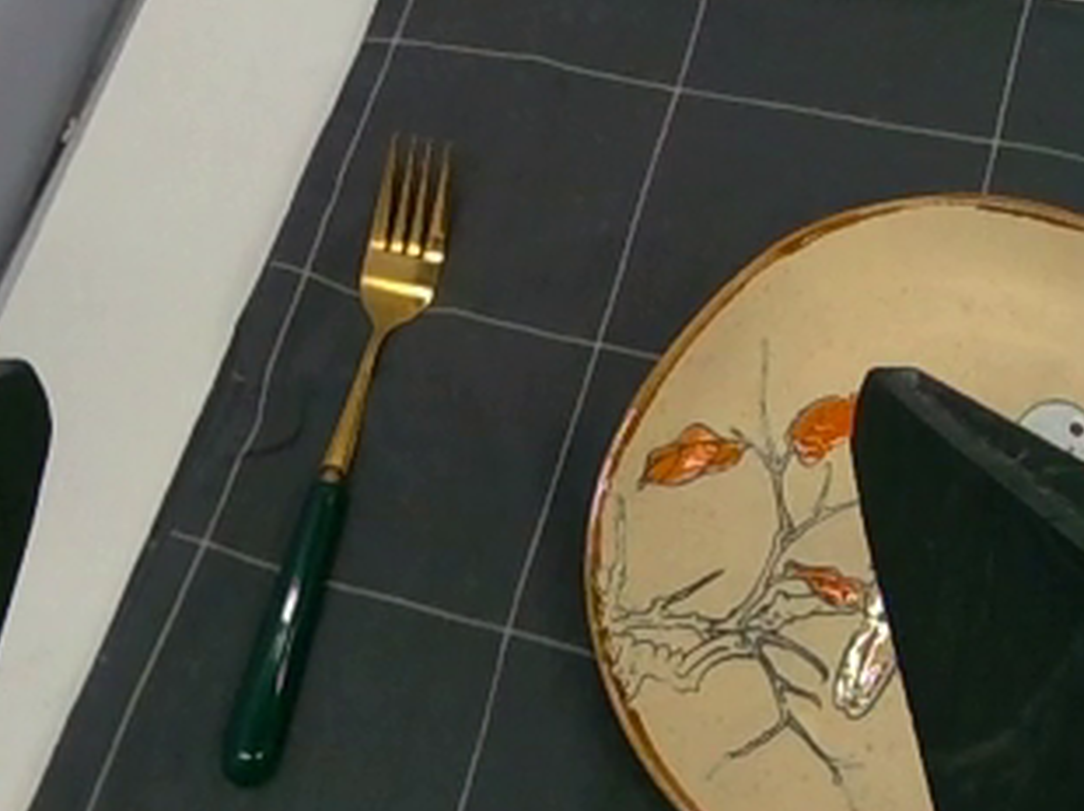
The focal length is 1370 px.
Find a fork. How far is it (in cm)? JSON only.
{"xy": [400, 263], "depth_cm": 42.2}
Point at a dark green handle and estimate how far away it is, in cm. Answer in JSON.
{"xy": [260, 718], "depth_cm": 36.7}
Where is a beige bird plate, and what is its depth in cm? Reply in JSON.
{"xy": [743, 641], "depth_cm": 35.5}
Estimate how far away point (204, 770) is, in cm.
36.9
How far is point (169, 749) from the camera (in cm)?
37.2
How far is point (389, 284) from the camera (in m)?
0.420
